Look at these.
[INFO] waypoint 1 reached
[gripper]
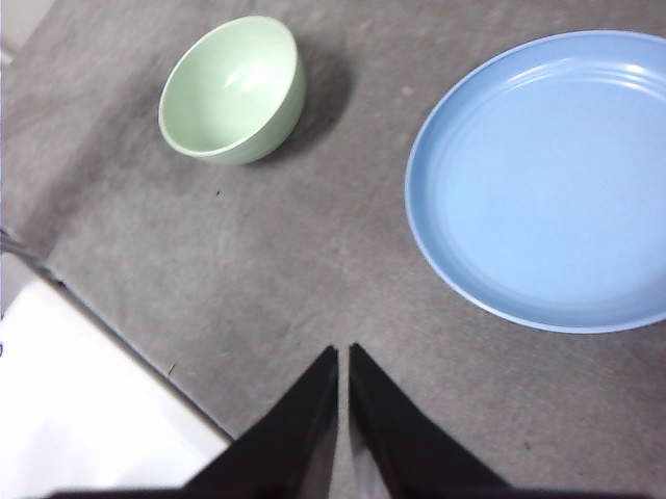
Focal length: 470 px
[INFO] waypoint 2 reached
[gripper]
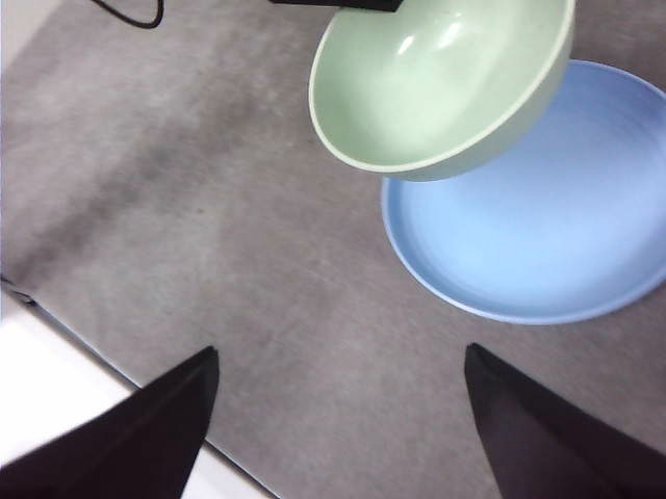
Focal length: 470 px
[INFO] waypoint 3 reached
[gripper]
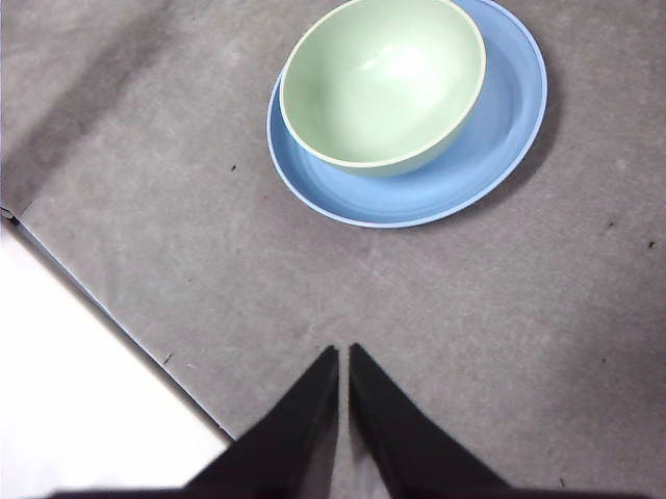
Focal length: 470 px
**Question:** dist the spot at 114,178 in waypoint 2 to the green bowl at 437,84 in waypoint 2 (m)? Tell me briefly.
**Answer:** Looks like 0.372 meters.

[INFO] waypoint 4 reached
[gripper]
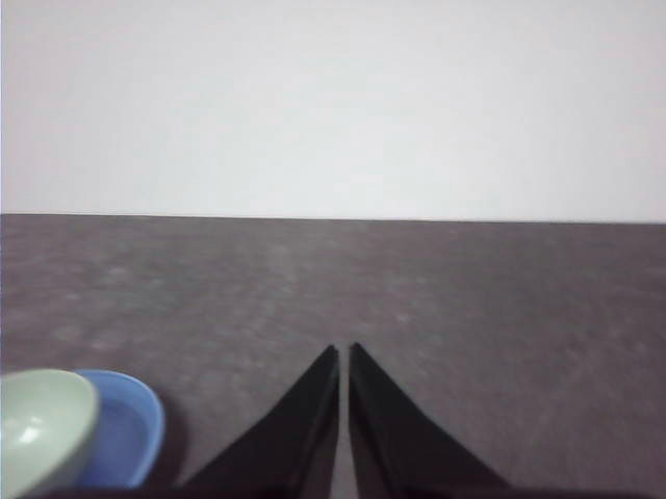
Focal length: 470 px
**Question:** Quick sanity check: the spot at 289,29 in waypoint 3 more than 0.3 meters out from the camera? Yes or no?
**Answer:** yes

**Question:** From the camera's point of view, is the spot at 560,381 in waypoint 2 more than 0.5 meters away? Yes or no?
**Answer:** no

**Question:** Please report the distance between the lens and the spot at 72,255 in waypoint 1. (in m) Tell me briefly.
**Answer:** Maybe 0.478 meters.

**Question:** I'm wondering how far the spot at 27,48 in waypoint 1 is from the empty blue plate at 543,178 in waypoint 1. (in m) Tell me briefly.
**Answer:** Roughly 0.730 meters in a straight line.

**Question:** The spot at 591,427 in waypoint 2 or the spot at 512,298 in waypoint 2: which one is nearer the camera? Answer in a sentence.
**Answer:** The spot at 591,427 in waypoint 2 is closest.

